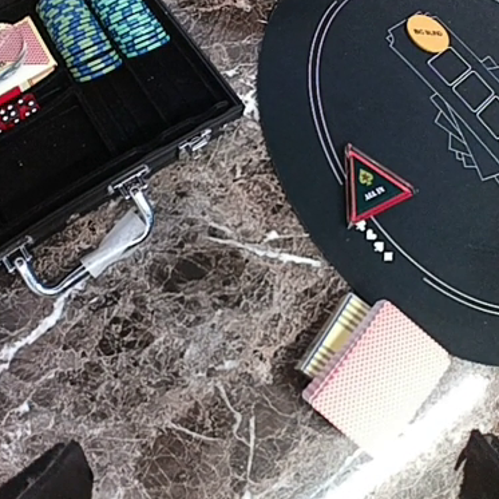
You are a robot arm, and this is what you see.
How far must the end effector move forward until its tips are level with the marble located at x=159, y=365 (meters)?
About 0.173 m
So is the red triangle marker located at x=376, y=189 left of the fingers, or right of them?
Right
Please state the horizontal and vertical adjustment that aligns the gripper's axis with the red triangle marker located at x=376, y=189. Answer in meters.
0.085 m to the right and 0.031 m down
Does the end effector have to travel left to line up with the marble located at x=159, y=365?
Yes
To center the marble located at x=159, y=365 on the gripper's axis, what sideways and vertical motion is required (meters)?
0.076 m to the left and 0.121 m down
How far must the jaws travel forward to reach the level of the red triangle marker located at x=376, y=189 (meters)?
About 0.280 m
